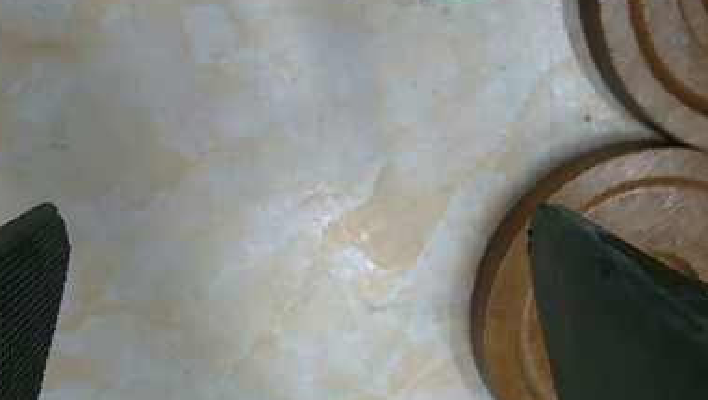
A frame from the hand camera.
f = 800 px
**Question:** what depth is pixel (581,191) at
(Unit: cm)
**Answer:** Approx. 24.9 cm

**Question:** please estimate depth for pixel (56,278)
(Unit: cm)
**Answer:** Approx. 14.1 cm

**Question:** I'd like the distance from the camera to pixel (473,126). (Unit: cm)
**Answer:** Approx. 24.5 cm

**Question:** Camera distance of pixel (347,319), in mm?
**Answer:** Approx. 255 mm

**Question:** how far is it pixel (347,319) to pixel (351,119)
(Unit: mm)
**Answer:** Approx. 63 mm

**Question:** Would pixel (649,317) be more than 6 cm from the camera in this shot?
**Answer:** Yes

